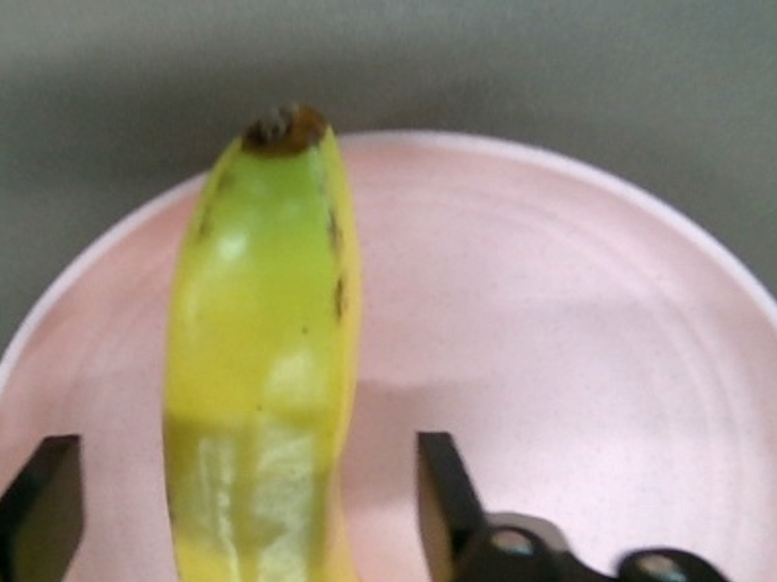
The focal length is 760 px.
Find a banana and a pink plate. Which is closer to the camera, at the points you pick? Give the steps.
Banana: pixel (264, 295), depth ≈ 13.0 cm
Pink plate: pixel (628, 394), depth ≈ 17.5 cm
Comparison: 13.0 < 17.5
Answer: banana
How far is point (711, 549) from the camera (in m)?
0.178
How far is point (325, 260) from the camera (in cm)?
13.1
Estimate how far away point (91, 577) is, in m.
0.189
